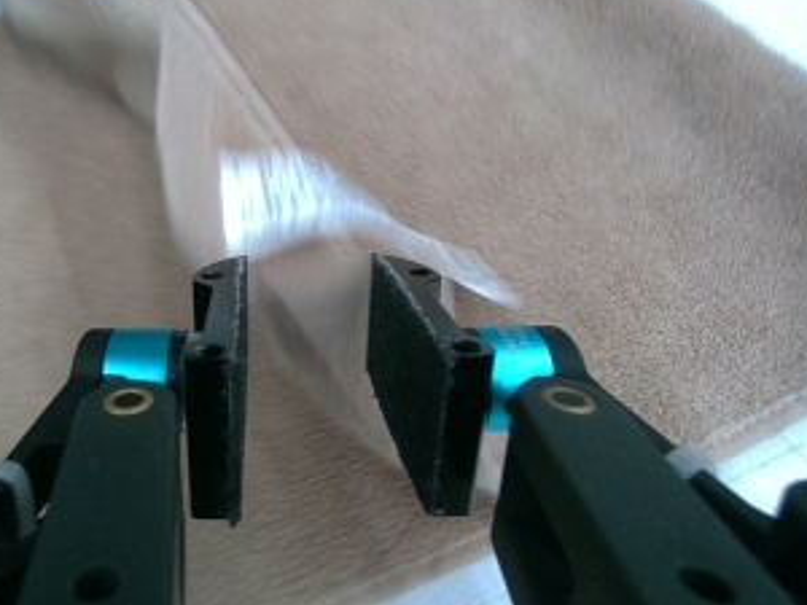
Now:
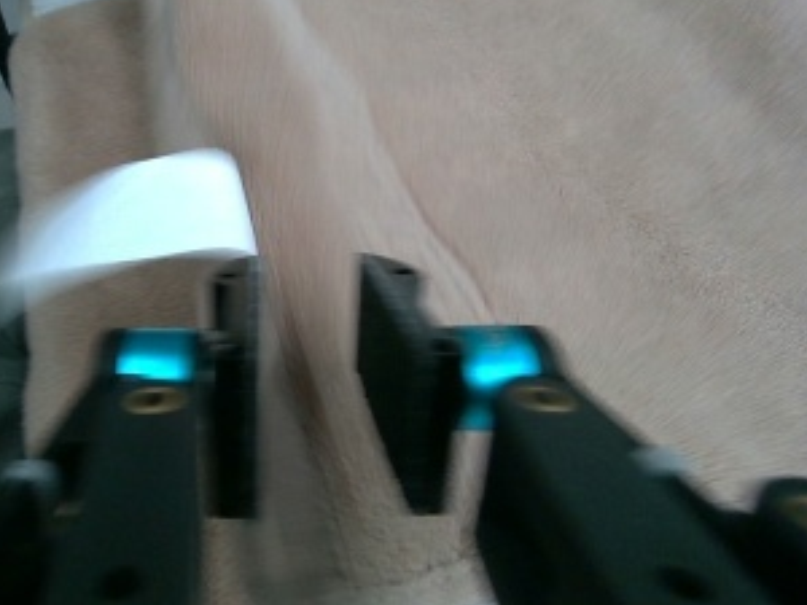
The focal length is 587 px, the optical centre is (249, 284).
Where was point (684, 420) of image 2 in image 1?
hidden
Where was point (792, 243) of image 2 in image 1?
[649, 170]
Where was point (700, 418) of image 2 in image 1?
hidden
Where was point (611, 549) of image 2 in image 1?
on the gripper
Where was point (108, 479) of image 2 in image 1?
on the gripper
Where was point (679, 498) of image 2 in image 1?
on the gripper
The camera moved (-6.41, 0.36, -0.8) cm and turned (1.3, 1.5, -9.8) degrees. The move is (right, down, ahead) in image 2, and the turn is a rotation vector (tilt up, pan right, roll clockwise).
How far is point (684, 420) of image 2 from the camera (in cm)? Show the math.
Match in image 1: hidden, so can't triangulate
Depth ≈ 18.8 cm
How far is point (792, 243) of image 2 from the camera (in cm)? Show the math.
Match in image 1: (649, 170)
Lens distortion: small
Corrected for the turn = (649, 170) rotated by (-1.3, -1.5, 9.8) degrees = (638, 252)
Shift in x = 638 − 792 = -154 px
Pixels from centre = 638 − 249 = 389 px
Depth = (focal length × move right − pixels from centre × move ahead) ÷ shift = (587 × (-6.41) − 389 × (-0.8)) ÷ (-154) = (-3762.67 − (-311.2)) ÷ (-154) = -3451.47 ÷ (-154) = 22.4 cm
